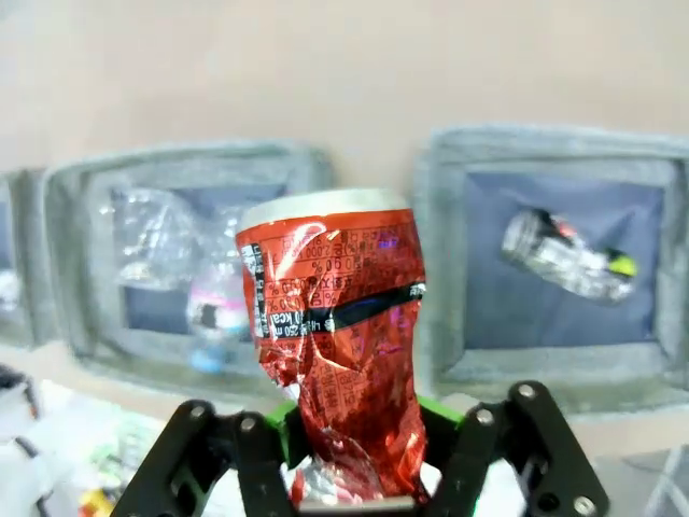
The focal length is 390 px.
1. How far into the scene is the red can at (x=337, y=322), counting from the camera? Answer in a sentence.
It's 9.6 centimeters away.
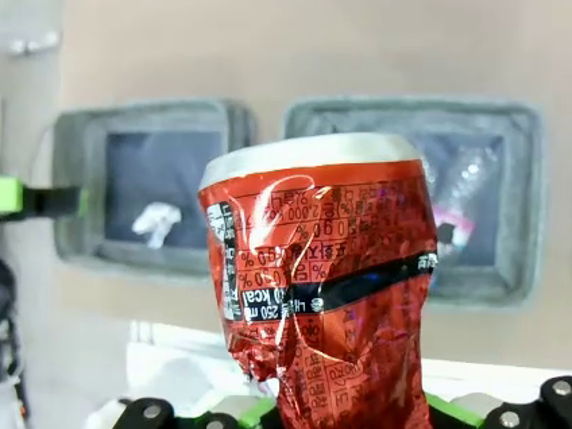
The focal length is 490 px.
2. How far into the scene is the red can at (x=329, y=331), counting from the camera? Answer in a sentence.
It's 9.5 centimeters away.
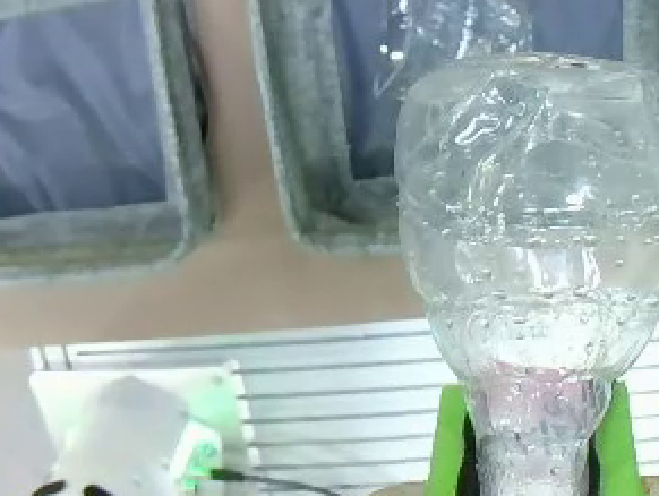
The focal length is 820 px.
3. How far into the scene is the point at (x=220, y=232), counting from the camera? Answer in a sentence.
It's 64.8 centimeters away.
